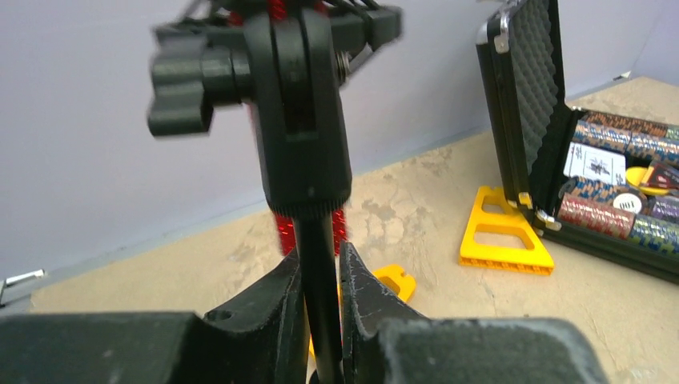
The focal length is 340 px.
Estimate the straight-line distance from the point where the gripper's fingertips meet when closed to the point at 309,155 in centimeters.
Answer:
7.5

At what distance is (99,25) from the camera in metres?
0.302

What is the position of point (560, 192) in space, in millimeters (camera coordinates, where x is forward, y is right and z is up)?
(404, 256, 3)

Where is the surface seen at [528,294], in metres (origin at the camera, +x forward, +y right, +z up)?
(0.347, 0.186, -0.101)

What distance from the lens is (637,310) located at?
329 millimetres

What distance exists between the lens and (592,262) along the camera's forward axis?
0.373m

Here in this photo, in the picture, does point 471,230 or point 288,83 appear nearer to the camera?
point 288,83

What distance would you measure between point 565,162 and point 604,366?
268 mm

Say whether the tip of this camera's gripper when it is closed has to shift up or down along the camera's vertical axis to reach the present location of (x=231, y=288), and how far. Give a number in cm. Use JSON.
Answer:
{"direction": "down", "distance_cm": 7.6}

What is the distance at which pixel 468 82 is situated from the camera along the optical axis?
21.32 inches

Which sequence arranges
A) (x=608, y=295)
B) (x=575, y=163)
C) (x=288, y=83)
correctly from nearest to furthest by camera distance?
1. (x=288, y=83)
2. (x=608, y=295)
3. (x=575, y=163)

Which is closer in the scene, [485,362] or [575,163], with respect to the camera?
[485,362]

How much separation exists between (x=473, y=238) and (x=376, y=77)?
244mm

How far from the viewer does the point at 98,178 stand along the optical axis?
376 millimetres

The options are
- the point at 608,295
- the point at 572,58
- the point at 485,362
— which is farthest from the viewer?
the point at 572,58

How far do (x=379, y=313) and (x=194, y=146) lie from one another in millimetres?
384

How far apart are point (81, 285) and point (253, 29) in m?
0.430

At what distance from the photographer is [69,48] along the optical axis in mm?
302

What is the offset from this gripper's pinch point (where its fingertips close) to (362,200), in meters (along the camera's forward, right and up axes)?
(0.316, 0.031, 0.017)

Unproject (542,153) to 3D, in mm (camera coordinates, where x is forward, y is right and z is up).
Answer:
(457, 264, 56)

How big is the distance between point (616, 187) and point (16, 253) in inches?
27.29

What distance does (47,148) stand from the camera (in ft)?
1.112

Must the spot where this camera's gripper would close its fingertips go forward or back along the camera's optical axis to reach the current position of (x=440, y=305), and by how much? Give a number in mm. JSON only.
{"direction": "forward", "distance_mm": 195}

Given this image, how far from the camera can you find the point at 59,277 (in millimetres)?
404

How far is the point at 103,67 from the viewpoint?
321 mm

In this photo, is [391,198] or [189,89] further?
[391,198]

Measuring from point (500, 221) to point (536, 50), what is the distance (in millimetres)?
232
